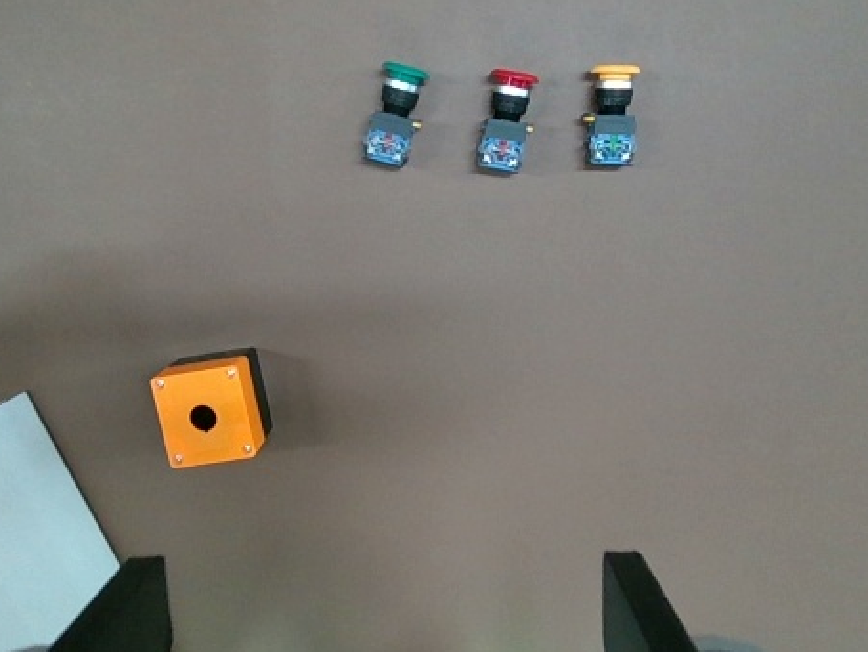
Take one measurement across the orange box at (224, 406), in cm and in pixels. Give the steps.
Real span ~ 8.7 cm
Opposite edges: (159, 420), (266, 398)
Apparent span = sqrt((266 - 159)**2 + (420 - 398)**2) = 109 px
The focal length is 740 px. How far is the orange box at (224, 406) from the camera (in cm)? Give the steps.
Distance from the camera = focal length * real span / apparent span = 740 * 8.7 / 109 = 59.1 cm
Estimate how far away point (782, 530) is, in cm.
67.4
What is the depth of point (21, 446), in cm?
61.6
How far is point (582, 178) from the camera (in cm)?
61.9
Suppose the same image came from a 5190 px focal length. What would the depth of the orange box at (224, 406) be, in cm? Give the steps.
Distance from the camera = focal length * real span / apparent span = 5190 * 8.7 / 109 = 414.2 cm
